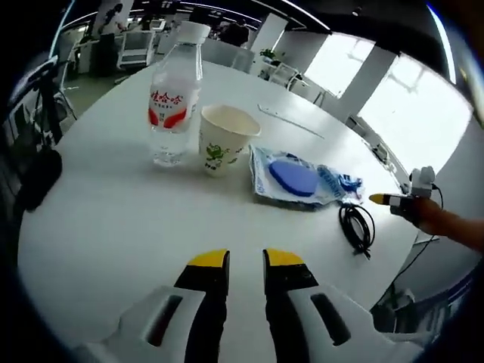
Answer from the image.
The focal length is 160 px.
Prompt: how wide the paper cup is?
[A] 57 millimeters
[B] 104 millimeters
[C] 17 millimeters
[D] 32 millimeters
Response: [A] 57 millimeters

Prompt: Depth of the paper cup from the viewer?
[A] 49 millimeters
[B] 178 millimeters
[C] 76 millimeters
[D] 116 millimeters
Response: [B] 178 millimeters

